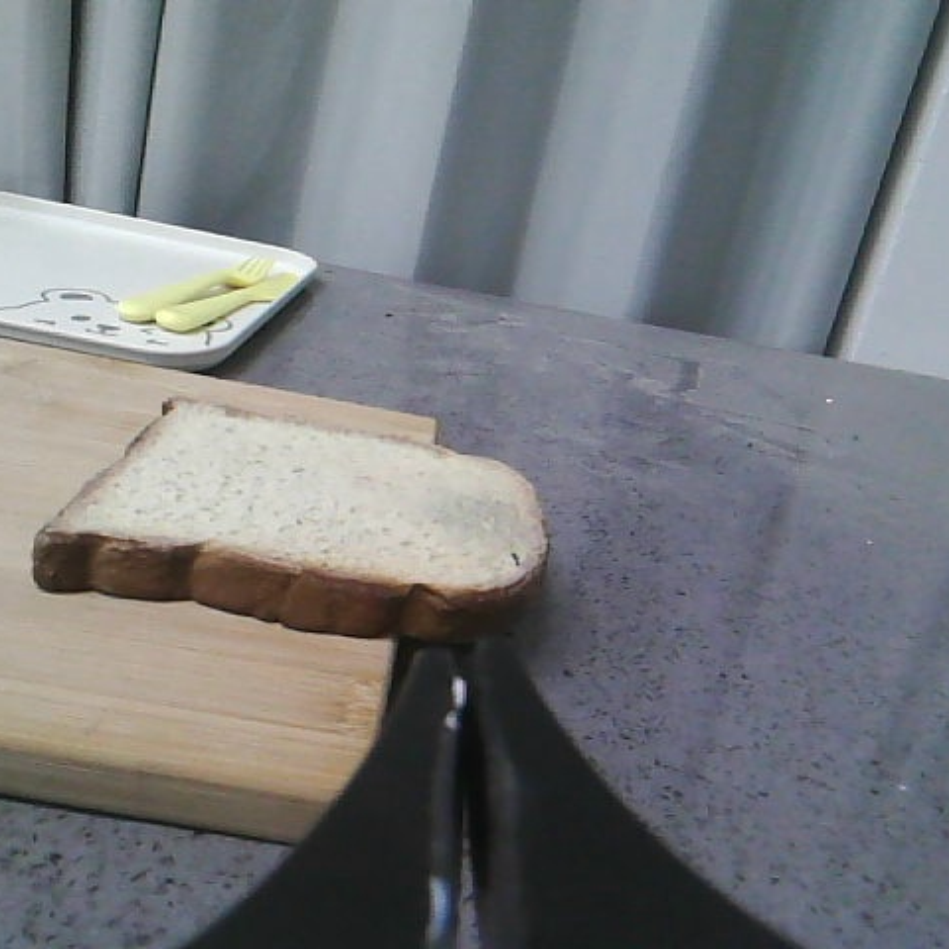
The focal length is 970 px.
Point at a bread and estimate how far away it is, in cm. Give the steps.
Position in the image: (307, 518)
Edge pixels: (81, 490), (544, 562)
Size in the image = √((544 − 81)² + (562 − 490)²) = 469 px
Actual size ≈ 13.5 cm
Distance = focal length × actual size ÷ size in the image = 970 × 13.5 ÷ 469 = 27.9 cm
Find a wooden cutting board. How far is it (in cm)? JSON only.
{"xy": [10, 596], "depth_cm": 25.5}
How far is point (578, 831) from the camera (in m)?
0.074
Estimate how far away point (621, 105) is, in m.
0.720
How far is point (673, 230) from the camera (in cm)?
74.4
